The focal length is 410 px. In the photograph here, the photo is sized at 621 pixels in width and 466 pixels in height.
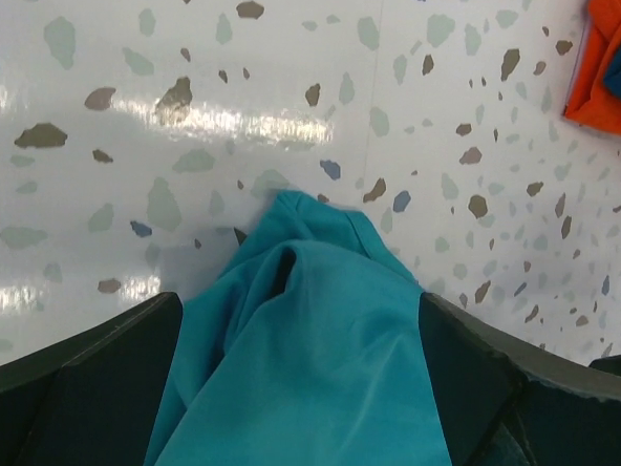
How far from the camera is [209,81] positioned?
20.1 cm

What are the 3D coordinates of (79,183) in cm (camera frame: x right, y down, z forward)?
(-10.5, -2.3, 18.7)

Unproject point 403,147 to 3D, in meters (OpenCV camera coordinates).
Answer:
(0.059, -0.054, 0.258)

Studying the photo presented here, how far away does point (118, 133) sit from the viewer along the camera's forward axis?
19.0 centimetres

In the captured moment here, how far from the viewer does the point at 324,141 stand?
23.4 centimetres

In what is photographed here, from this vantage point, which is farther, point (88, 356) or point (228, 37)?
point (228, 37)

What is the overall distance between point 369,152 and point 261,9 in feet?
0.321

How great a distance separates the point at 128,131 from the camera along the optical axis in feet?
0.627

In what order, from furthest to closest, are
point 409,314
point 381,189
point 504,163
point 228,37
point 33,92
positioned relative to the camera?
1. point 504,163
2. point 381,189
3. point 409,314
4. point 228,37
5. point 33,92

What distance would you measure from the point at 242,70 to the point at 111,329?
0.486ft

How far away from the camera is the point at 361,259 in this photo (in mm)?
220

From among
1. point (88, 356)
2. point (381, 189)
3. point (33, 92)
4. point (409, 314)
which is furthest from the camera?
point (381, 189)

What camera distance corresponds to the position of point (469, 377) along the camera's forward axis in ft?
0.323

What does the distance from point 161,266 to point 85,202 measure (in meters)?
0.046

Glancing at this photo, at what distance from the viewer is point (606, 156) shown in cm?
35.2

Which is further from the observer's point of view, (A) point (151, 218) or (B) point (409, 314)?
(B) point (409, 314)

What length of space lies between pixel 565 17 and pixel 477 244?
0.180 m

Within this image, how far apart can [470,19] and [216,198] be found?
0.199 metres

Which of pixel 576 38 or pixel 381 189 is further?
pixel 576 38

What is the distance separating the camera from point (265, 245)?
8.86 inches

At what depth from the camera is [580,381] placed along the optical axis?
0.068 metres

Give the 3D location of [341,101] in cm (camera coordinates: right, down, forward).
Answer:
(1.8, -7.5, 23.4)

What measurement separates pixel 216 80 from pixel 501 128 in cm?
20.5
